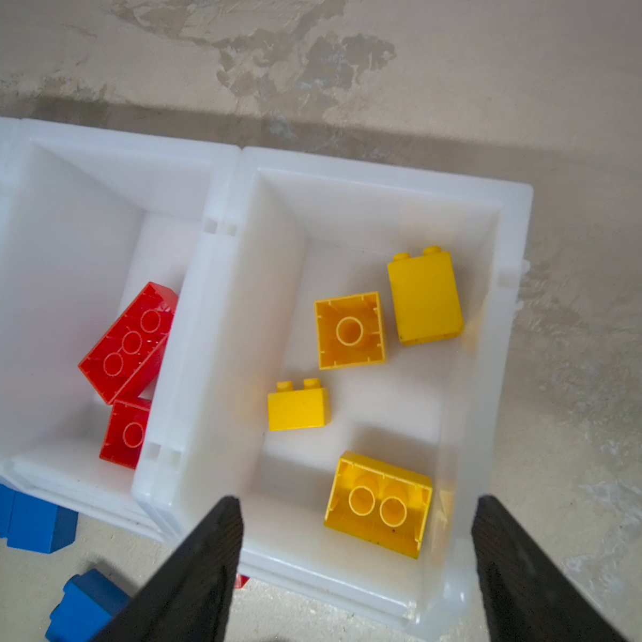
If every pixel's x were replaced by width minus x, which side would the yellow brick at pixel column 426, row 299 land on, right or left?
left
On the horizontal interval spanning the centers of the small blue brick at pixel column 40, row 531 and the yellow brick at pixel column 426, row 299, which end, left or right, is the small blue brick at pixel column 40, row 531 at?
left
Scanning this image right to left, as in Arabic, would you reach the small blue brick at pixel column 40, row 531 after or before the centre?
after
